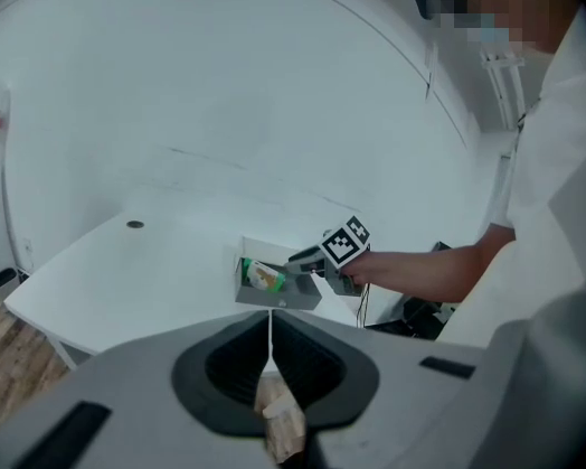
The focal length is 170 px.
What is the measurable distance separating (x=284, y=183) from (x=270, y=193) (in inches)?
3.12

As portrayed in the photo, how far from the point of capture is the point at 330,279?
0.344 m

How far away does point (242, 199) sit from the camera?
691mm

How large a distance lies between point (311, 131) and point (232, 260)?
63.3cm

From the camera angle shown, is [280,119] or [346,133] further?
[346,133]

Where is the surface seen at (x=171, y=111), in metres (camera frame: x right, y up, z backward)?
(-0.451, 0.479, -0.456)

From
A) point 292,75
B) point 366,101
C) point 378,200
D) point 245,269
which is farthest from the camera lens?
point 378,200

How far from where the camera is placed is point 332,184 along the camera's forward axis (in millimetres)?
811

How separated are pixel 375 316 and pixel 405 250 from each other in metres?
0.698

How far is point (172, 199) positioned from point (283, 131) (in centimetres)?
54.8

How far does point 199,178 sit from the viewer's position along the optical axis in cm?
59.6

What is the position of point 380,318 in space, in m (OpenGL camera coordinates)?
(0.900, -0.839, -1.553)

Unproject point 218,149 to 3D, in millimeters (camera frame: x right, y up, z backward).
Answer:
(-288, 340, -582)

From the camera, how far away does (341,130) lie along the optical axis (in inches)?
28.45

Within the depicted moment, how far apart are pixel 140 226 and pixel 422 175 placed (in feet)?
5.279

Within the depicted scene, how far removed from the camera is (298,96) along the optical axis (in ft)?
1.976

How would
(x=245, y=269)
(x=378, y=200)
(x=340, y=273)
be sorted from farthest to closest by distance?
(x=378, y=200), (x=245, y=269), (x=340, y=273)

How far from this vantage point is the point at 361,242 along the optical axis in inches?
11.92

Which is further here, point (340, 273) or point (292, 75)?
point (292, 75)

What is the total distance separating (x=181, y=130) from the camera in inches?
19.71

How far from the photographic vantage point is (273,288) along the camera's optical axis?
45.3 cm

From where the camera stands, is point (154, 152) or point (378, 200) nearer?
point (154, 152)

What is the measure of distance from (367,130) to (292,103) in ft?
1.361
